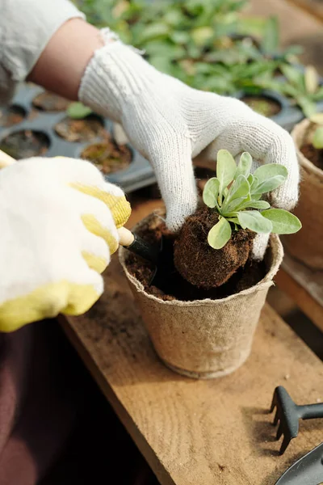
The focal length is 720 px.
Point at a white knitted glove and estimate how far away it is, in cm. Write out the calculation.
Pixel: (182, 126)
Edges: (86, 68), (296, 199)
Apparent span = √((296 - 86)² + (199 - 68)²) = 248 px
True span ≈ 18.0 cm
Distance = focal length × true span / apparent span = 720 × 18.0 / 248 = 52.3 cm
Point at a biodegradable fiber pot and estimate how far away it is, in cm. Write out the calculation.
Pixel: (203, 321)
Edges: (147, 329), (258, 314)
Apparent span = √((258 - 147)² + (329 - 314)²) = 112 px
True span ≈ 7.6 cm
Distance = focal length × true span / apparent span = 720 × 7.6 / 112 = 48.9 cm
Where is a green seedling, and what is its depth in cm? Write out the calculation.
Pixel: (245, 199)
Edges: (216, 163), (279, 234)
Apparent span = √((279 - 216)² + (234 - 163)²) = 95 px
True span ≈ 5.9 cm
Distance = focal length × true span / apparent span = 720 × 5.9 / 95 = 44.7 cm
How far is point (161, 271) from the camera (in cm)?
51.6
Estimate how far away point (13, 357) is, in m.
0.561
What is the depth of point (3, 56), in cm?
59.4
